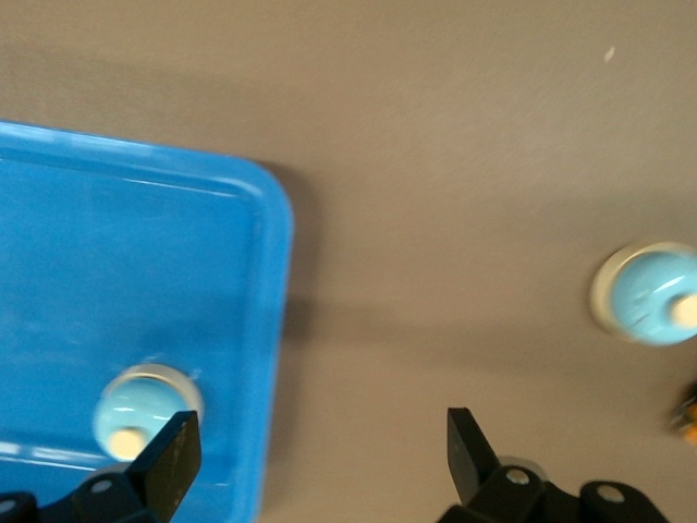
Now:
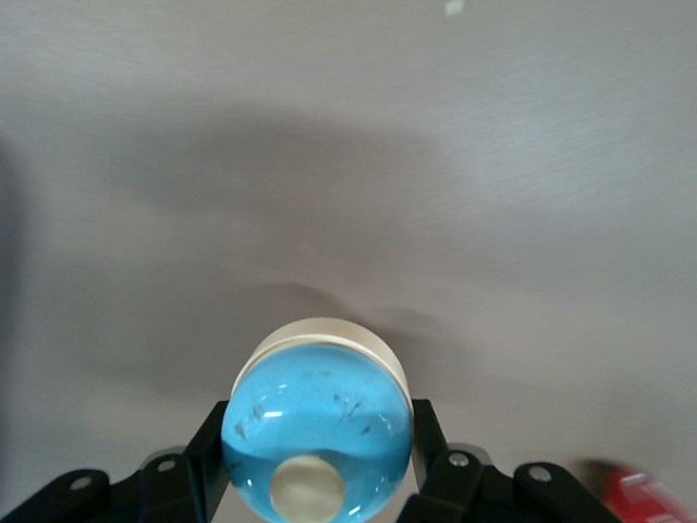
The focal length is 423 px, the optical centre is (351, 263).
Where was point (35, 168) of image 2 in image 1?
[338, 194]
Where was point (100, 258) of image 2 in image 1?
[382, 248]
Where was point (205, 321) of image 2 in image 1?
[455, 281]
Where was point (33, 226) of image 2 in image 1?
[335, 233]
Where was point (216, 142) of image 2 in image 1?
[462, 159]
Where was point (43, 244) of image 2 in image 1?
[342, 245]
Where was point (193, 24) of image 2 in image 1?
[446, 87]
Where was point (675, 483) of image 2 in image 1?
out of view
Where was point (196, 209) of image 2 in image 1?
[449, 205]
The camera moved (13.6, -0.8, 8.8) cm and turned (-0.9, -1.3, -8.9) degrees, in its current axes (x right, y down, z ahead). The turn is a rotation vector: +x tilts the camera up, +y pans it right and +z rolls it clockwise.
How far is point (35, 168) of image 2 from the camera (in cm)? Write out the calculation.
In image 1: (338, 194)
Lens distortion: small
Corrected for the turn = (338, 194) rotated by (0.9, 1.3, 8.9) degrees = (359, 187)
Shift in x = 359 - 35 = 324 px
Pixels from centre = 359 - 351 = 8 px
Depth = (focal length × move right - pixels from centre × move ahead) / shift = (423 × 13.6 - 8 × 8.8) / 324 = (5752.8 - 70.4) / 324 = 5682.4 / 324 = 17.5 cm
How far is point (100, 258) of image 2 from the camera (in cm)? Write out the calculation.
In image 1: (382, 248)
Lens distortion: small
Corrected for the turn = (382, 248) rotated by (0.9, 1.3, 8.9) degrees = (394, 247)
Shift in x = 394 - 100 = 294 px
Pixels from centre = 394 - 351 = 43 px
Depth = (focal length × move right - pixels from centre × move ahead) / shift = (423 × 13.6 - 43 × 8.8) / 294 = (5752.8 - 378.4) / 294 = 5374.4 / 294 = 18.3 cm
